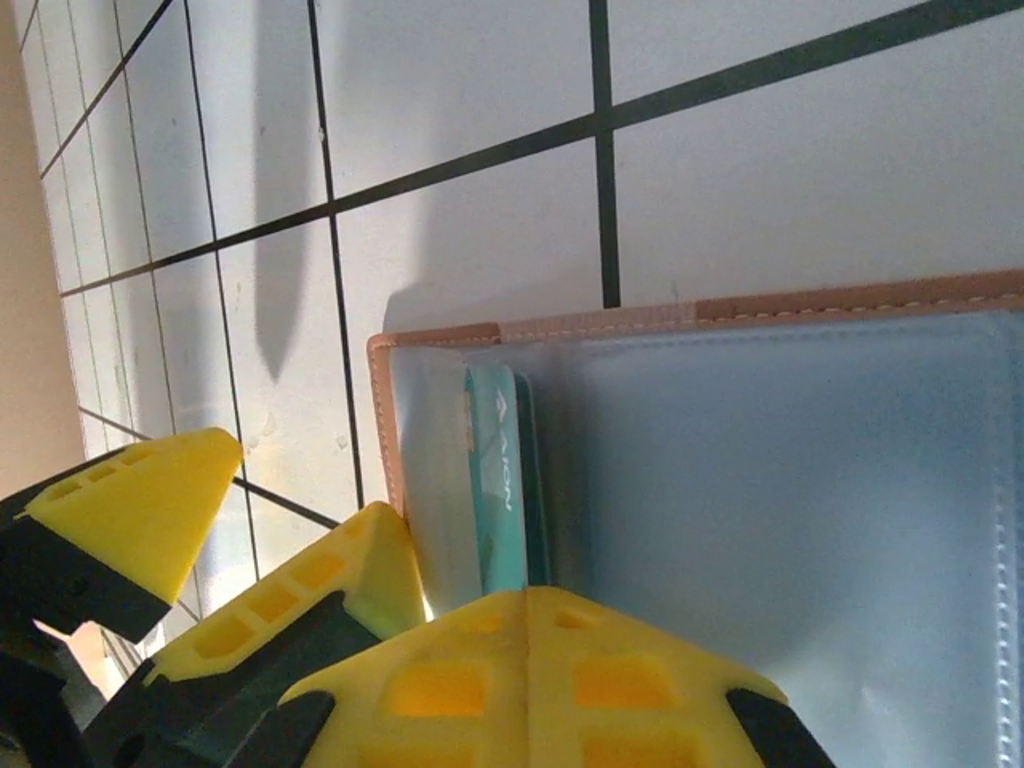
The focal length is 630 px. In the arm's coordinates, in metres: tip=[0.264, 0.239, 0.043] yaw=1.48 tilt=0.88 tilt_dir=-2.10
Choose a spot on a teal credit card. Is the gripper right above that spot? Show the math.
Teal credit card: at (503, 444)
Spot straight below the gripper: (640, 569)
Offset right in the image ≈ -0.026 m
Offset up in the image ≈ 0.021 m
Image right, in the arm's axes = (cos(yaw), sin(yaw)) = (cos(1.48), sin(1.48)) = (0.091, 0.996)
Image up, in the arm's axes = (-sin(yaw), cos(yaw)) = (-0.996, 0.091)
Move = offset right × image right + offset up × image up = -0.026 × (0.091, 0.996) + 0.021 × (-0.996, 0.091) = (-0.023, -0.024) m
Goal = tip + move = (0.264, 0.239) + (-0.023, -0.024) = (0.241, 0.215) m
Distance to move = √((-0.023)² + (-0.024)²) = 0.033 m
Lined up (within 0.02 m)? 0.033 ≥ 0.02, so no
